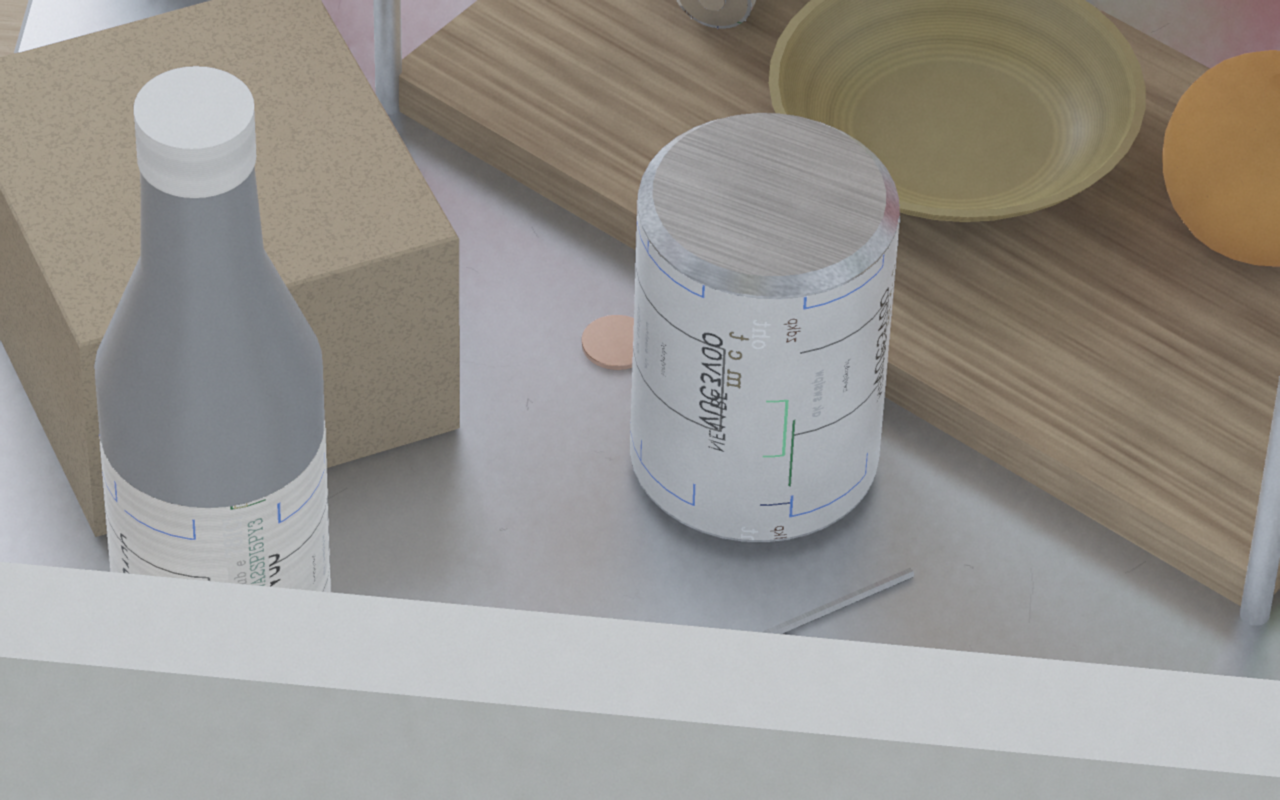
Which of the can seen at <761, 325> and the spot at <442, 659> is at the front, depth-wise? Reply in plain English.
Between the can seen at <761, 325> and the spot at <442, 659>, the one closer to the camera is the spot at <442, 659>.
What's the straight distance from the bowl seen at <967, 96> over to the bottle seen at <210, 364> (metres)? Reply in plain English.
The 3D distance between the bowl seen at <967, 96> and the bottle seen at <210, 364> comes to 0.37 m.
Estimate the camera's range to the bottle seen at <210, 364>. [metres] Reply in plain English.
The camera is separated from the bottle seen at <210, 364> by 1.28 m.
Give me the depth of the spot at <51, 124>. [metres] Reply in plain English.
Looking through the camera, the spot at <51, 124> is about 1.45 m away.
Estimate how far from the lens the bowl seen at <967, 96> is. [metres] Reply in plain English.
Seen from the camera, the bowl seen at <967, 96> lies at a depth of 1.56 m.
